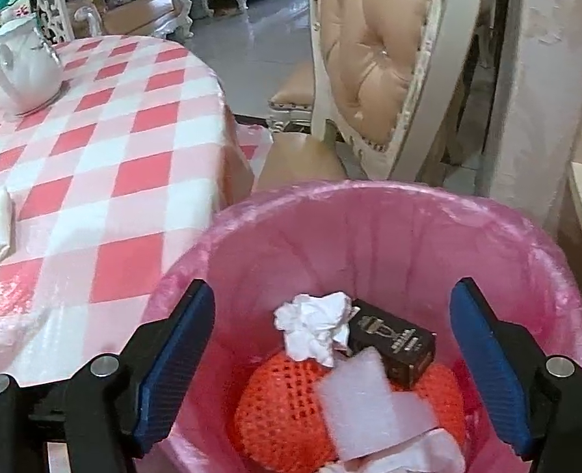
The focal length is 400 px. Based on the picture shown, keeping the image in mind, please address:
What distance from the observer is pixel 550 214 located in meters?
0.314

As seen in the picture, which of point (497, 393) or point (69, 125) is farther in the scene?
point (69, 125)

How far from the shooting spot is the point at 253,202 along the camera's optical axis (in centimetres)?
27.0

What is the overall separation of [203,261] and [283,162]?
1.854 ft

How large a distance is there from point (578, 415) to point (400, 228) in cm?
24.4

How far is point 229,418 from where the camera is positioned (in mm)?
281

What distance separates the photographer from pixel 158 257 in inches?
10.82

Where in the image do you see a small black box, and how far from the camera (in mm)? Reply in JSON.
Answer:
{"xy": [395, 341], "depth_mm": 316}

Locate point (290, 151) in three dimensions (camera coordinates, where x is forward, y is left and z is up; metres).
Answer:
(0.814, 0.002, 0.174)

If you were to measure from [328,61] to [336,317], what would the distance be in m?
0.464

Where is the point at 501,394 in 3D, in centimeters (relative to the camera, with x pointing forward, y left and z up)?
(7.5, -4.5, -3.6)

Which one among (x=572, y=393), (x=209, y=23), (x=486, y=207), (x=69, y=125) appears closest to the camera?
(x=572, y=393)

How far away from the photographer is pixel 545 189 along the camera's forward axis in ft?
0.998

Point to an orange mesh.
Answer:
(278, 414)

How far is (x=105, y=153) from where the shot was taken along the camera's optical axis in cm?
38.9

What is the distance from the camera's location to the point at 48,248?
29.4 cm

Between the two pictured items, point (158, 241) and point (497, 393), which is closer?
point (497, 393)

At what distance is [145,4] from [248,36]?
950 millimetres

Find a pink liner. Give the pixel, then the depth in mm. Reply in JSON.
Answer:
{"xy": [375, 225], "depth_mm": 300}

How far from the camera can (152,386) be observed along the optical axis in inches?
3.08
